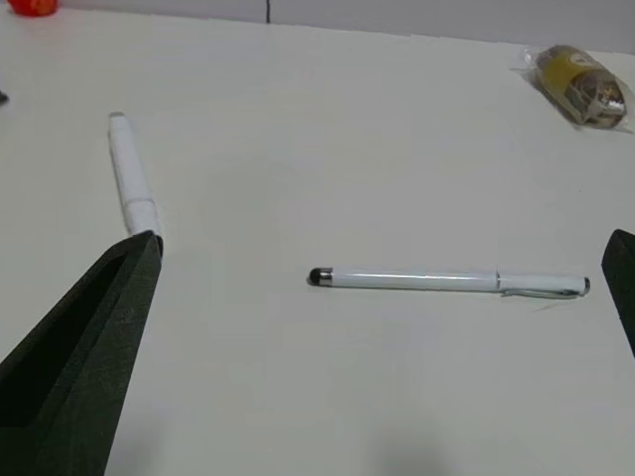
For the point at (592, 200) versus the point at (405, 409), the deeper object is the point at (592, 200).
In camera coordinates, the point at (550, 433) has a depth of 23.4 cm.
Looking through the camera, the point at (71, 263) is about 31.0 cm away.
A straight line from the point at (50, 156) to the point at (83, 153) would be 2.1 cm long.
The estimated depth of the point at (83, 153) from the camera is 40.1 cm.
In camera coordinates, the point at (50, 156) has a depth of 39.6 cm.
